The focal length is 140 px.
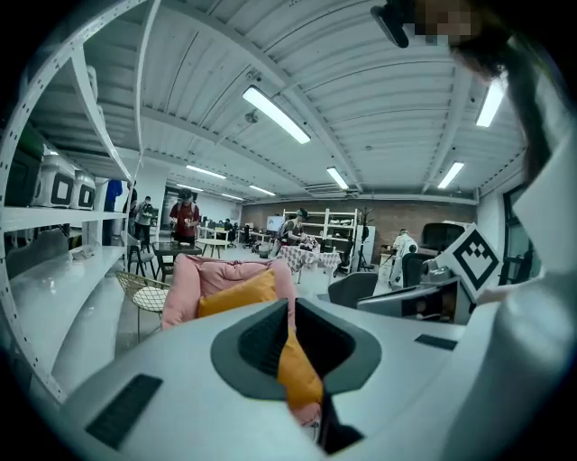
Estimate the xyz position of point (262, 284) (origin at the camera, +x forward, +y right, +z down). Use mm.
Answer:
(498, -100, 206)

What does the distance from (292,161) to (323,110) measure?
1802mm

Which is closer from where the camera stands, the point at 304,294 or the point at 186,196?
the point at 186,196

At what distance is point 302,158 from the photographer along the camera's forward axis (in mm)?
3086

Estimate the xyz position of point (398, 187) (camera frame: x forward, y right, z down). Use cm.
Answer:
(353.1, 347.5, -140.6)

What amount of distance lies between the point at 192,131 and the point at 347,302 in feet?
11.592

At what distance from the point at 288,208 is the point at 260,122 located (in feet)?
11.662

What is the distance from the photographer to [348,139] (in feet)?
6.939

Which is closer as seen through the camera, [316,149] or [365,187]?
[316,149]

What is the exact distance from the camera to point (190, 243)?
1923 millimetres

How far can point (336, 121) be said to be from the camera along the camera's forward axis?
68.53 inches

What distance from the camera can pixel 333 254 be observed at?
205.7cm

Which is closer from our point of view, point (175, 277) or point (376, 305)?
point (376, 305)

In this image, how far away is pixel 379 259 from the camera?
361.8 centimetres

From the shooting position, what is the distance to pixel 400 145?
6.000ft

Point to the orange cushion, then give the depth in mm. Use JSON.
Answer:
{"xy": [236, 293], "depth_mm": 493}

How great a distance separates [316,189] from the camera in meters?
4.543

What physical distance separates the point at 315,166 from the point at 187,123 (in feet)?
10.186
